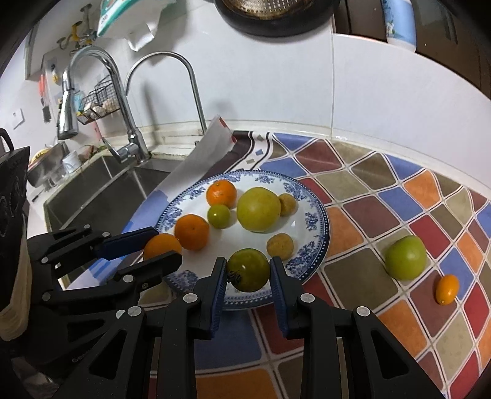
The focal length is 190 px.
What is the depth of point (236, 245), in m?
0.214
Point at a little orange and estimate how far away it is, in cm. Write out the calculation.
Location: (191, 230)
Opposite edges: (189, 250), (194, 214)
Size in the image = √((194 − 189)² + (250 − 214)²) = 36 px
Physical size ≈ 4.0 cm
Distance from the camera = focal length × physical size ÷ size in the image = 190 × 4.0 ÷ 36 = 21.1 cm
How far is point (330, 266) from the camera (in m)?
0.181
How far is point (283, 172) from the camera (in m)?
0.317
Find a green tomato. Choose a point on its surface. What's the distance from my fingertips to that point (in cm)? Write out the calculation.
Where the fingertips would meet: pixel (249, 263), depth ≈ 12.9 cm
Green tomato: pixel (218, 214), depth ≈ 22.5 cm
Forward = object depth − fingertip depth = 22.5 − 12.9 = 9.6 cm
Right of the fingertips ≈ -3.6 cm
Down from the fingertips ≈ -3.3 cm
Total distance = √(forward² + right² + down²) = √(9.6² + (-3.6)² + (-3.3)²) = 10.8 cm
